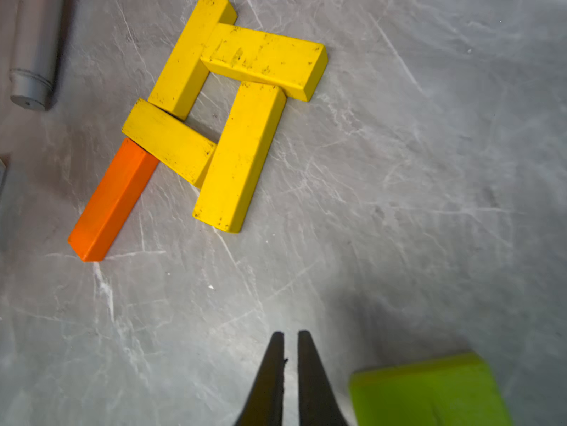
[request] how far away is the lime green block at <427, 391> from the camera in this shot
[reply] 9.9 cm
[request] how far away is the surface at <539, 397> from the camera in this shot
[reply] 9.6 cm
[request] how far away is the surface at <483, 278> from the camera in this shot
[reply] 10.8 cm
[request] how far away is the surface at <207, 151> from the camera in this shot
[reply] 15.9 cm
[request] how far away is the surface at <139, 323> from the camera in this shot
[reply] 17.2 cm
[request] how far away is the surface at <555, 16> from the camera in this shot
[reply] 11.5 cm
